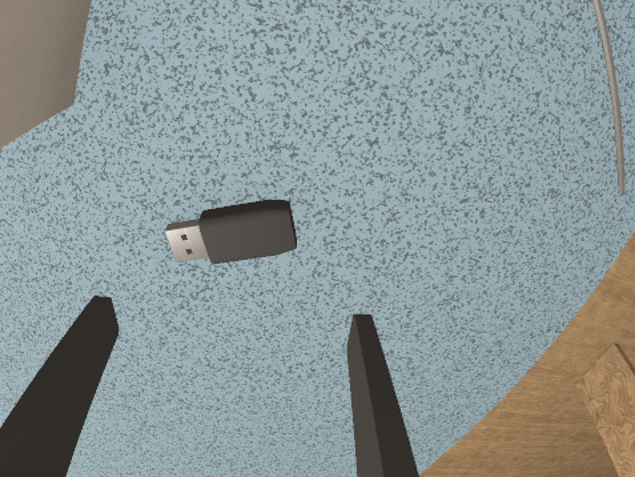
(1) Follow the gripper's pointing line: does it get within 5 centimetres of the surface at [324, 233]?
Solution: Yes
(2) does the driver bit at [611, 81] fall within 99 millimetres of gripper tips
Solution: No
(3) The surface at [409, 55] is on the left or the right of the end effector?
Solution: Right
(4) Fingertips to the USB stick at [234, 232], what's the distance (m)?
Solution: Approximately 0.028 metres
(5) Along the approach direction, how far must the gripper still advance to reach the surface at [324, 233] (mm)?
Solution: Approximately 35 millimetres
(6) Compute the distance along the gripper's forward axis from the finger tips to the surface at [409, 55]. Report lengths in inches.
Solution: Approximately 1.3 inches
